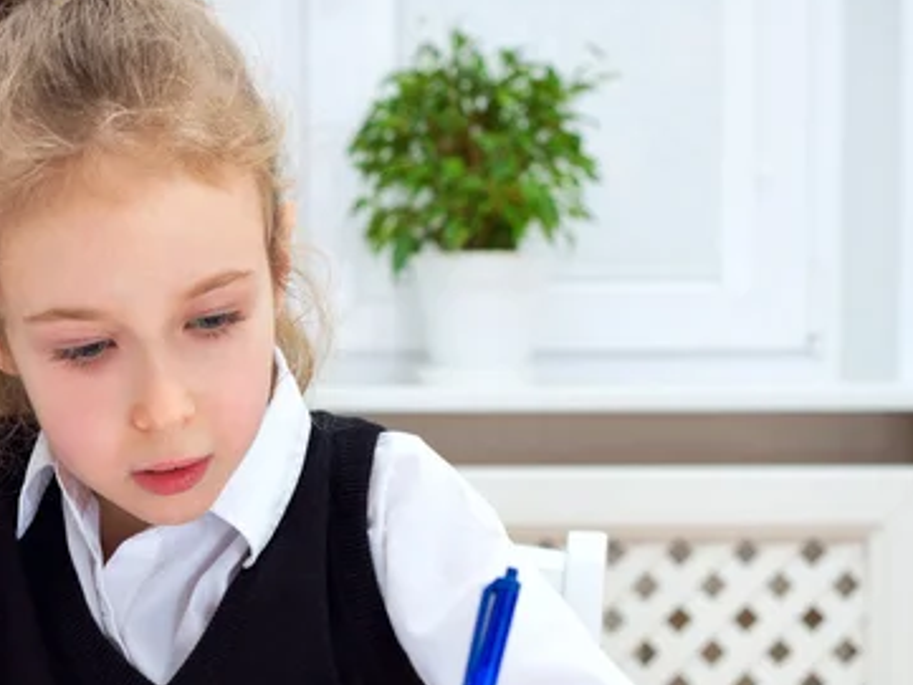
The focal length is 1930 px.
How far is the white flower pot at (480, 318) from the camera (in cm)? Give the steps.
Edges: (473, 251), (473, 386)
Real span ≈ 15.3 cm
Span in pixels = 386 - 251 = 135 px
Distance = focal length * real span / span in pixels = 1930 * 15.3 / 135 = 218.7 cm
